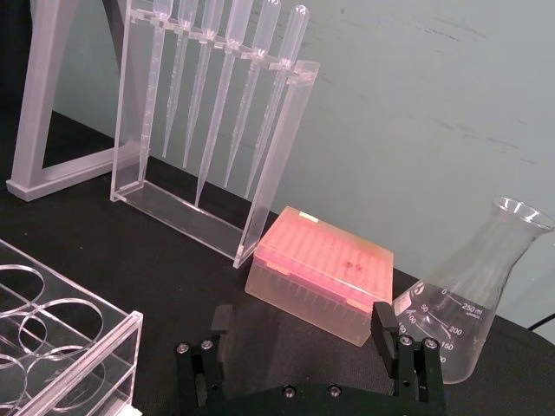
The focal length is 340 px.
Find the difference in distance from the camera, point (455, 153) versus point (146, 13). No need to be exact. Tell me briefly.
Just about 312 mm.
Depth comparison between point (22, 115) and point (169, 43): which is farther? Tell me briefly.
That's point (169, 43).
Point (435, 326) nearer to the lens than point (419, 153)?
Yes
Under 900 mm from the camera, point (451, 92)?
Yes
